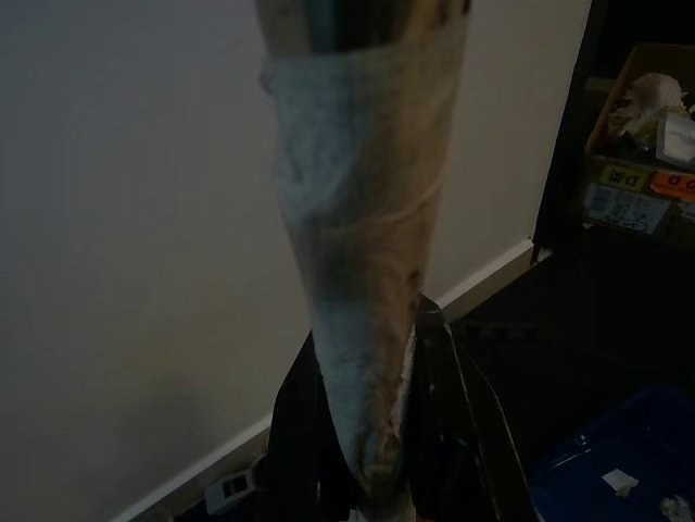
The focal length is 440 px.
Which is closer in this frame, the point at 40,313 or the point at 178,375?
the point at 40,313

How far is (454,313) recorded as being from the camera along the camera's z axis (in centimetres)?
84.4

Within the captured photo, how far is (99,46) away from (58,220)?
0.14 metres

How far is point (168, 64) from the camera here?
32.8 centimetres

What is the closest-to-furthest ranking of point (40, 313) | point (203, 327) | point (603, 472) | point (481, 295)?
1. point (40, 313)
2. point (203, 327)
3. point (603, 472)
4. point (481, 295)

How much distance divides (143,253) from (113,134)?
4.57 inches

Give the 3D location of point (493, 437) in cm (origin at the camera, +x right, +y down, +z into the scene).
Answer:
(2.0, 2.6, 6.3)

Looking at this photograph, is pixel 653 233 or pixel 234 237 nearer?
pixel 234 237

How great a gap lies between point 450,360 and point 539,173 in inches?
29.27

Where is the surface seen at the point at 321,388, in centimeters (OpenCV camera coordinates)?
(-0.4, 2.0, 6.8)

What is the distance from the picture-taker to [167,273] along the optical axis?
17.07 inches

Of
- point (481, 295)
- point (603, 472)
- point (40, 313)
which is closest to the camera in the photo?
point (40, 313)

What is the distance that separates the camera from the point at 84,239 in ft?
1.21

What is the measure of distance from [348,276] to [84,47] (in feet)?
1.06

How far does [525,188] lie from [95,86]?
638 mm

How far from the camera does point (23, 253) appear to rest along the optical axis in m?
0.35

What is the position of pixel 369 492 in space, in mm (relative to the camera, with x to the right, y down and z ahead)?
(3, 36, 68)

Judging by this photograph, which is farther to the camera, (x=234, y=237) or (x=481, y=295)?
(x=481, y=295)

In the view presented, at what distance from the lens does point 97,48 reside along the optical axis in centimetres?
29.7

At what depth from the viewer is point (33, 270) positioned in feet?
1.18

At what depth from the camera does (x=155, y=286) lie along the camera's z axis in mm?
434

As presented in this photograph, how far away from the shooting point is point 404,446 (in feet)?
0.23

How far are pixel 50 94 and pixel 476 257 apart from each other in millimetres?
656
